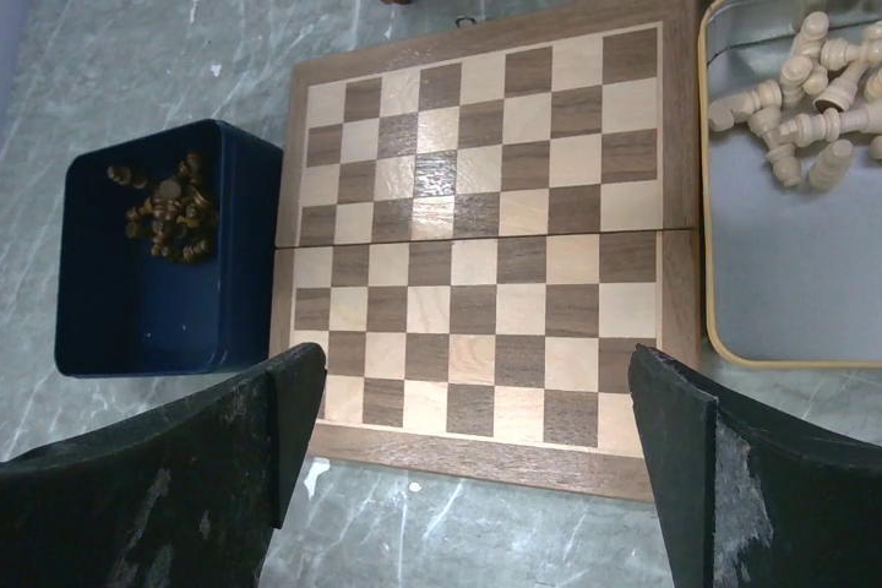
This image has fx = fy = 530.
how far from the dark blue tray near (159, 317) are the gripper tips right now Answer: 42.7cm
